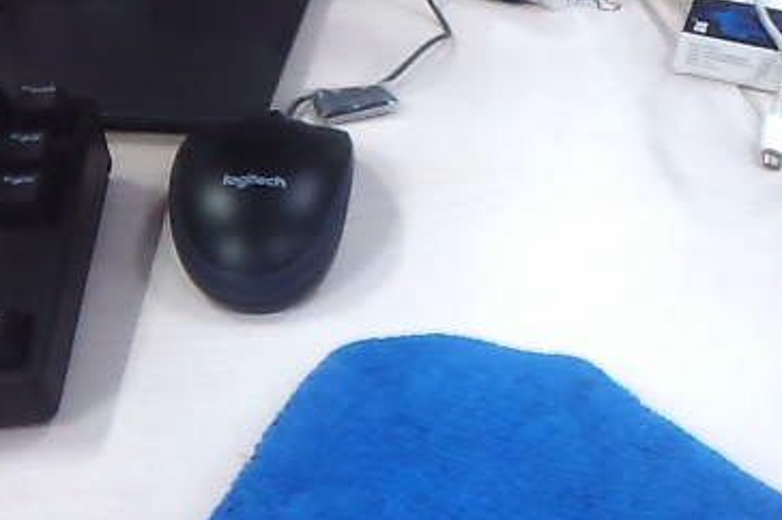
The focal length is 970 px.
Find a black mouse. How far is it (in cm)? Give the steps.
Location: (258, 190)
Edges: (169, 195), (342, 228)
Size in the image = √((342 - 169)² + (228 - 195)²) = 176 px
Physical size ≈ 5.8 cm
Depth = focal length × physical size / size in the image = 970 × 5.8 / 176 = 32.0 cm
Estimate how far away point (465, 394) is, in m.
0.258
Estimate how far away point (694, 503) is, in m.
0.234
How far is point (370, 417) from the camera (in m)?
0.253
